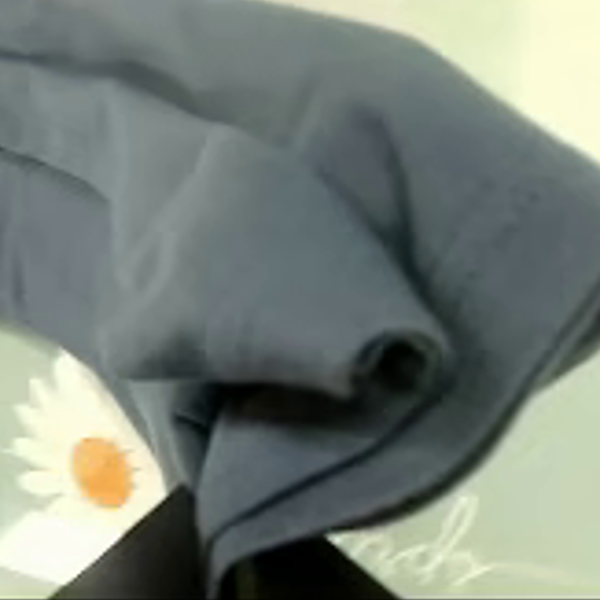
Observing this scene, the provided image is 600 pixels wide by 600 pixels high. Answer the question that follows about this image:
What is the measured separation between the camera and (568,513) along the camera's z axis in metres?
0.328

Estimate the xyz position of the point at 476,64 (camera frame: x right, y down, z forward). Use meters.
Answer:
(0.059, -0.080, 0.299)

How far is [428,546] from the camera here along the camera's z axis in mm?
355

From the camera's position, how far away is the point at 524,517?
1.105 ft

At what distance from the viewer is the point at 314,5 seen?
31.9cm

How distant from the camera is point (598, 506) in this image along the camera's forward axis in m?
0.323

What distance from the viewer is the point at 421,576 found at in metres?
0.360

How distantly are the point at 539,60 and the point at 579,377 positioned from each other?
0.365ft

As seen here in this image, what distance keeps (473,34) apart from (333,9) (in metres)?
0.053

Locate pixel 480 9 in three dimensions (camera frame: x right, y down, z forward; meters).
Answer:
(0.060, -0.097, 0.296)

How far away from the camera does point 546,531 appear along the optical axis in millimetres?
334

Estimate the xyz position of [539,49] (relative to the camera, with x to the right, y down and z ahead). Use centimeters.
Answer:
(7.8, -8.2, 29.1)

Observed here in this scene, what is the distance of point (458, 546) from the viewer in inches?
13.78

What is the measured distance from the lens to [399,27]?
0.309 meters

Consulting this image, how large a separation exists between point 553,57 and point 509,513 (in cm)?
17.0
